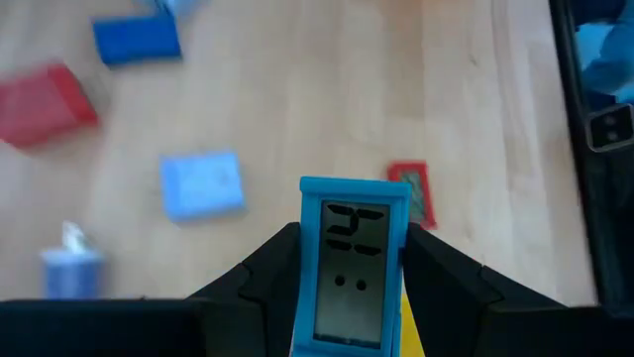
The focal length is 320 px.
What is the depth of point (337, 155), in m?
0.295
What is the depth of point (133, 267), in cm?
23.4
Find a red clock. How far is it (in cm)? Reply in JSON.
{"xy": [408, 172], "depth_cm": 29.3}
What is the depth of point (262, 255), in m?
0.079
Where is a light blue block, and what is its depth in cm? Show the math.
Location: (203, 193)
Opposite edges: (163, 190), (241, 181)
Apparent size = √((241 − 163)² + (190 − 181)²) = 79 px
Actual size ≈ 5.4 cm
Distance = focal length × actual size / apparent size = 320 × 5.4 / 79 = 21.9 cm
